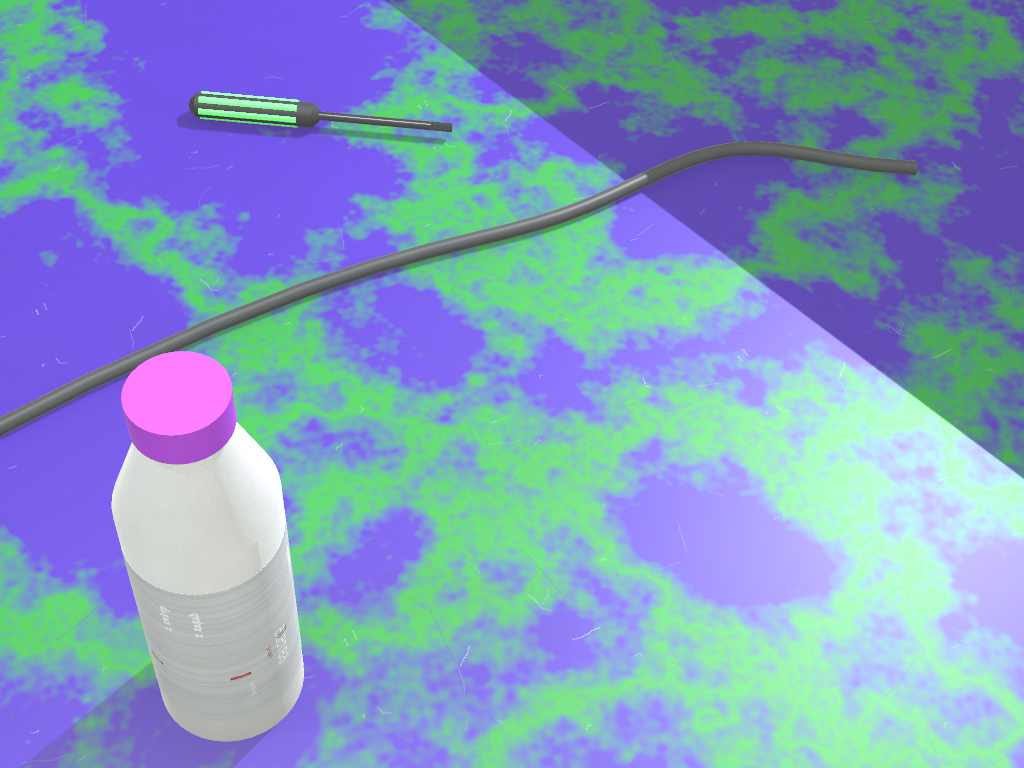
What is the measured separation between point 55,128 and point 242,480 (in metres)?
0.348

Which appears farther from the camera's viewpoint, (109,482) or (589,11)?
(589,11)

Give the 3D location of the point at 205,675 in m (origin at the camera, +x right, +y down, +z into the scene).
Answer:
(-0.098, 0.093, 0.492)

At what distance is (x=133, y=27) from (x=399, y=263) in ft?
0.711

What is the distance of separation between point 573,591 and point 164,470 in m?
0.194

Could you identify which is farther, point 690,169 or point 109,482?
point 690,169

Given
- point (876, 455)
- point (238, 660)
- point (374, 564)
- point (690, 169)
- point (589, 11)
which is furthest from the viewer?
point (589, 11)

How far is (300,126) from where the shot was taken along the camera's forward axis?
0.728 m

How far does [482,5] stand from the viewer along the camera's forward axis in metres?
0.798

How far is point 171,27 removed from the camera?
77.6 cm

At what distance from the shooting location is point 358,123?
72.7 centimetres

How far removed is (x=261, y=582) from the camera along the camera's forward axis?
466mm

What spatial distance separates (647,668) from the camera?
552 millimetres

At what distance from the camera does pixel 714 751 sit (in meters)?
0.532

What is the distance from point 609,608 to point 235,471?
0.599 feet

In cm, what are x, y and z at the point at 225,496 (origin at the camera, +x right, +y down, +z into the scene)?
(-8.1, 3.2, 43.7)

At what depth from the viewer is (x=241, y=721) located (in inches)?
20.38
